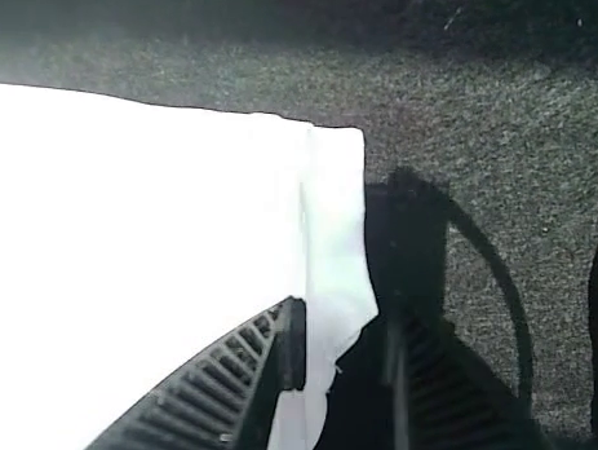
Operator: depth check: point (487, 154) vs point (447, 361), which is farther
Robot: Point (487, 154).
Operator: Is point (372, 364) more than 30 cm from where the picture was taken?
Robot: No.
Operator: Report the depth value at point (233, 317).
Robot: 14.8 cm.
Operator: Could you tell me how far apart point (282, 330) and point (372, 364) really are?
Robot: 5.2 cm.
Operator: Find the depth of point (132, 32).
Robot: 14.3 cm.
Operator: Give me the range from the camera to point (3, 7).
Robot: 14.4 cm.
